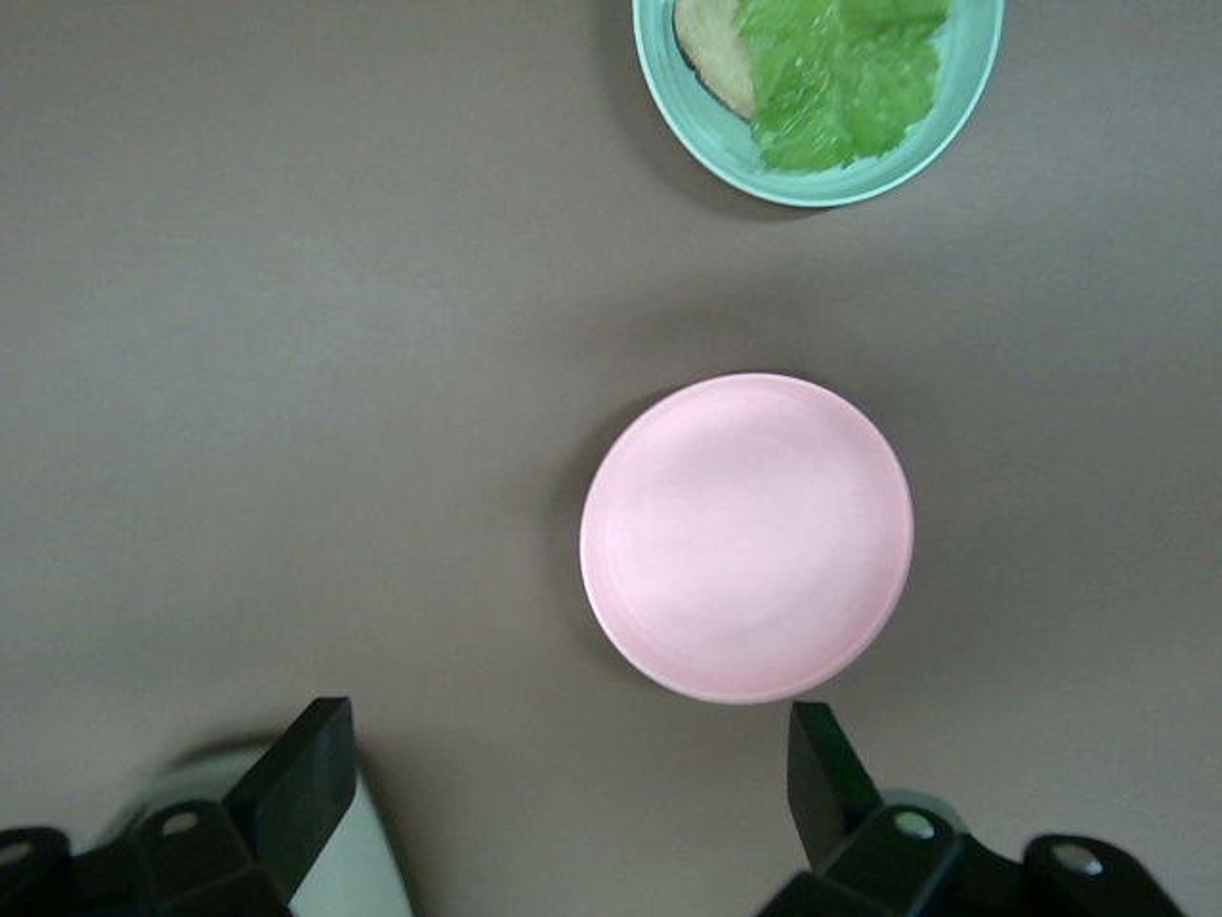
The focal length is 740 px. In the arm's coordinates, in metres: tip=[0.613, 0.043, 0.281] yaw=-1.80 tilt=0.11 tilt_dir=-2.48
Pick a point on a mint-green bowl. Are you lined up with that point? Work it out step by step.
Mint-green bowl: at (707, 128)
Spot straight below the gripper: (558, 495)
Offset right in the image: about 0.087 m
Offset up in the image: about 0.206 m
Image right, in the arm's axes = (cos(yaw), sin(yaw)) = (cos(-1.80), sin(-1.80)) = (-0.227, -0.974)
Image up, in the arm's axes = (-sin(yaw), cos(yaw)) = (0.974, -0.227)
Move = offset right * image right + offset up * image up = 0.087 * (-0.227, -0.974) + 0.206 * (0.974, -0.227) = (0.181, -0.132) m
New position = tip + move = (0.613, 0.043) + (0.181, -0.132) = (0.794, -0.089) m
Distance to move = sqrt(0.181^2 + (-0.132)^2) = 0.224 m
Lined up (within 0.02 m)? 0.224 >= 0.02, so no
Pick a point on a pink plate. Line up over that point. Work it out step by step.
Pink plate: at (749, 514)
Spot straight below the gripper: (558, 495)
Offset right in the image: about 0.117 m
Offset up in the image: about -0.016 m
Image right, in the arm's axes = (cos(yaw), sin(yaw)) = (cos(-1.80), sin(-1.80)) = (-0.227, -0.974)
Image up, in the arm's axes = (-sin(yaw), cos(yaw)) = (0.974, -0.227)
Move = offset right * image right + offset up * image up = 0.117 * (-0.227, -0.974) + (-0.016) * (0.974, -0.227) = (-0.042, -0.110) m
New position = tip + move = (0.613, 0.043) + (-0.042, -0.110) = (0.571, -0.067) m
Distance to move = sqrt((-0.042)^2 + (-0.110)^2) = 0.118 m
Lined up to begin with (within 0.02 m)? 0.118 >= 0.02, so no
